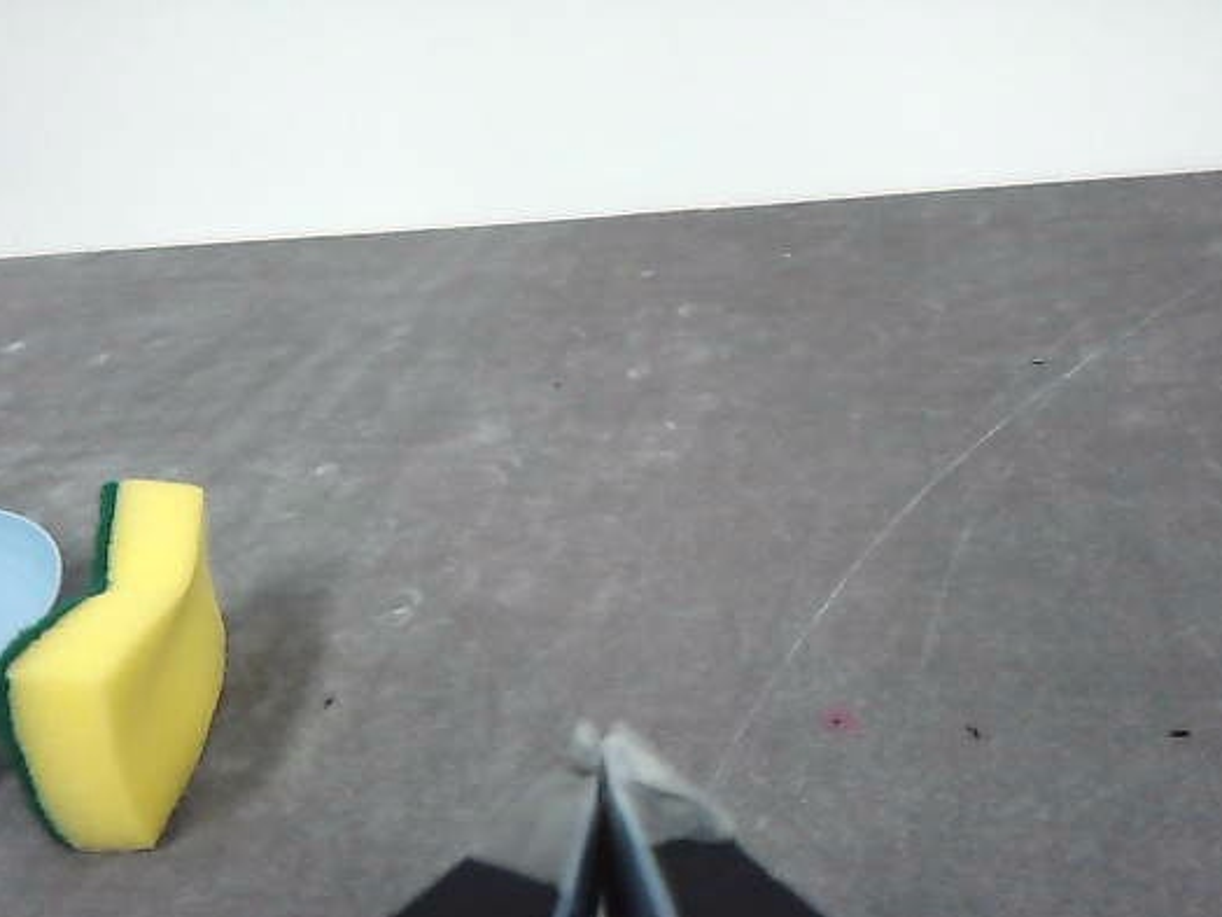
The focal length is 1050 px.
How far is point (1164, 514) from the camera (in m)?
0.374
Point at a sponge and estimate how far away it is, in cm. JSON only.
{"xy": [106, 689], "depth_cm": 26.0}
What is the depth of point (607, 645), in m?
0.350
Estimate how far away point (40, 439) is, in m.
0.543
